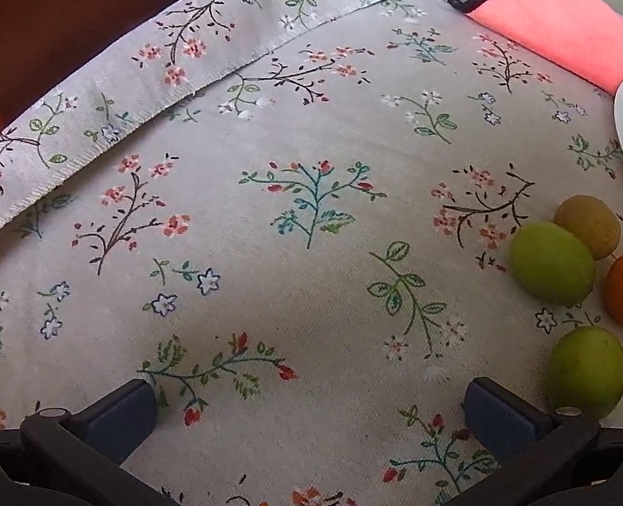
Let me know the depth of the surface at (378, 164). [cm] around 20.1 cm
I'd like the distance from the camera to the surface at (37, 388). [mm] around 148 mm
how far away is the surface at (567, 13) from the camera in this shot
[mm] around 248 mm
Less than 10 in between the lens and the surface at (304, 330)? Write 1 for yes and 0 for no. 1
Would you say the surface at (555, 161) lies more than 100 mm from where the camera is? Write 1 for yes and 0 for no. 1
